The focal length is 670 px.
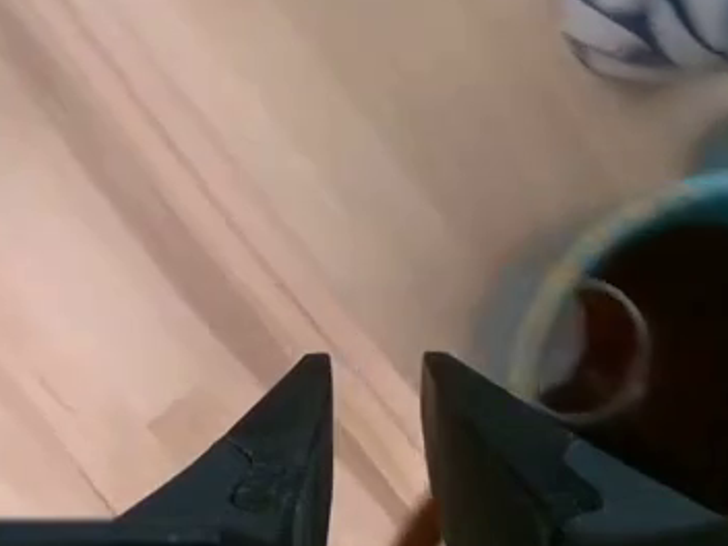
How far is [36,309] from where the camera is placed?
0.387 meters

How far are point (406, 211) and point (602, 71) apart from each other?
0.292 feet

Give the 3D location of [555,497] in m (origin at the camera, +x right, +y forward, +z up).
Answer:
(0.018, 0.065, -0.021)

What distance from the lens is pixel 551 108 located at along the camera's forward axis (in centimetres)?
25.2

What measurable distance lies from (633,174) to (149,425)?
0.957 ft

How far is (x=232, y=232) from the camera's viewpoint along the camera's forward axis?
1.284 ft

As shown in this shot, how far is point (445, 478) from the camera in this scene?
0.310ft

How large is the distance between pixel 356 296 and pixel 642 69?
0.440ft

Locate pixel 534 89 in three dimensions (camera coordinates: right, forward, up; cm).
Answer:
(6.3, 25.2, 6.8)

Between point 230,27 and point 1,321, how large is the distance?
24.8 centimetres

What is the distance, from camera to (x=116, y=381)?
0.388 m

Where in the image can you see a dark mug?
(718,362)

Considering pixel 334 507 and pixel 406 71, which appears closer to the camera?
pixel 406 71

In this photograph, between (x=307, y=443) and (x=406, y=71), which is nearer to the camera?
(x=307, y=443)

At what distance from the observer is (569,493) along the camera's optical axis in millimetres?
65

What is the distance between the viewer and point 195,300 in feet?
1.280

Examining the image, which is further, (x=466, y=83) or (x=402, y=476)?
(x=402, y=476)

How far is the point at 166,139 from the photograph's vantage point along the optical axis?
1.279 ft
